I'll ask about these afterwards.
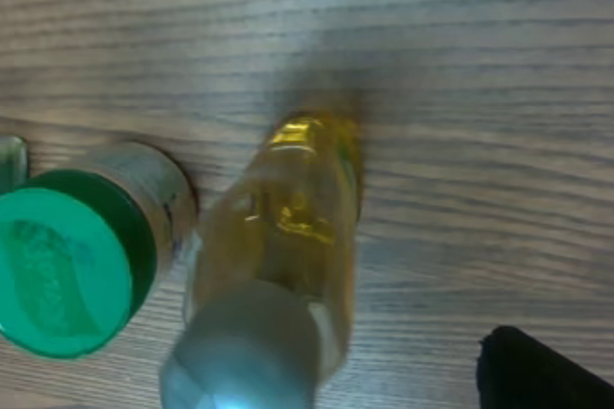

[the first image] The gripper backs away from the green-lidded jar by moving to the right.
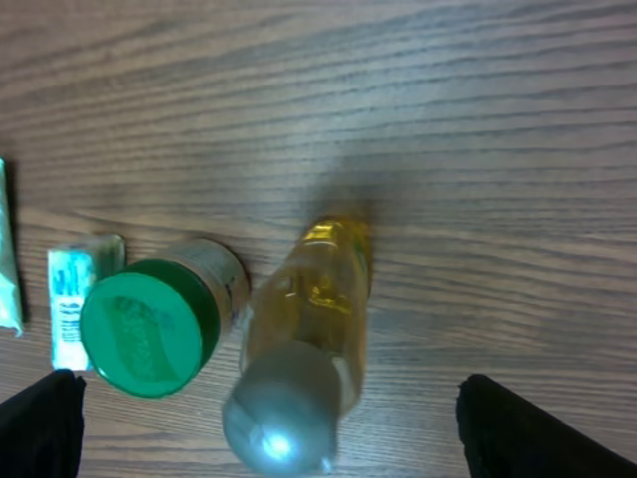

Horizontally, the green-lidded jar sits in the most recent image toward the left.
